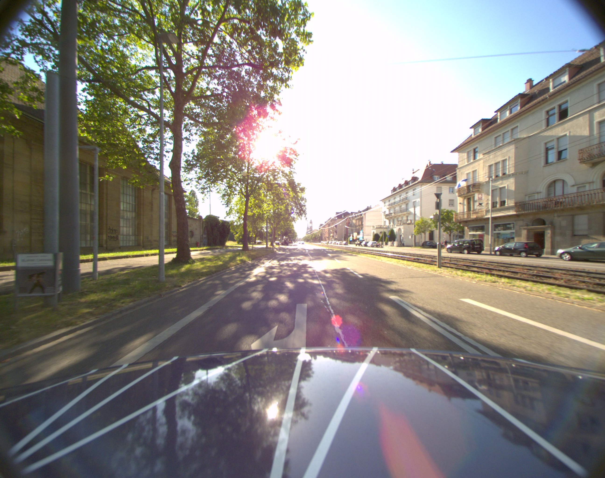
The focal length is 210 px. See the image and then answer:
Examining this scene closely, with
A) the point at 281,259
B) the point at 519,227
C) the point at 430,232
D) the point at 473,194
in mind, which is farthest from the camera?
the point at 430,232

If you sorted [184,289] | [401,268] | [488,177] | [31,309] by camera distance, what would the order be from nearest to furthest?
[31,309]
[184,289]
[401,268]
[488,177]

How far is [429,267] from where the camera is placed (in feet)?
35.8

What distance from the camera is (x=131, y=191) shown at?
20.0 m

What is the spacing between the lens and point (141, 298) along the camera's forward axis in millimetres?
6114

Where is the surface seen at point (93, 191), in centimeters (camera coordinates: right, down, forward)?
(-726, -173, 734)

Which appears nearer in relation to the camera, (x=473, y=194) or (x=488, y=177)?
(x=488, y=177)

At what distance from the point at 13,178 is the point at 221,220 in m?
31.4

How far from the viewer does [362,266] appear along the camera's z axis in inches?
485

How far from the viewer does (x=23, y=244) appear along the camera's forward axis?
12011 mm

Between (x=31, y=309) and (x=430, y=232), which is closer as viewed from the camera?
(x=31, y=309)

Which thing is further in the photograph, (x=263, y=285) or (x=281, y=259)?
(x=281, y=259)

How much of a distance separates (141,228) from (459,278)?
25542 millimetres

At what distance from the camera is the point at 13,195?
38.0 feet

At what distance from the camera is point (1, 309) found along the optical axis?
15.8 feet

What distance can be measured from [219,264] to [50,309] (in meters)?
8.94

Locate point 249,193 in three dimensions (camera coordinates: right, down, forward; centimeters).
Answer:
(-692, -609, 2705)

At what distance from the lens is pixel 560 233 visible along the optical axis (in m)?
20.2

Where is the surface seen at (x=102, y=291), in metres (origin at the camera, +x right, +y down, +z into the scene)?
(-6.12, 1.52, 6.45)

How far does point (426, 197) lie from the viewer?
5308 centimetres

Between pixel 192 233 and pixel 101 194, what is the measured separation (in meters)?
16.0

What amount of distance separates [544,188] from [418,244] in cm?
3241

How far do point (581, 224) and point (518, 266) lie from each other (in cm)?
1455
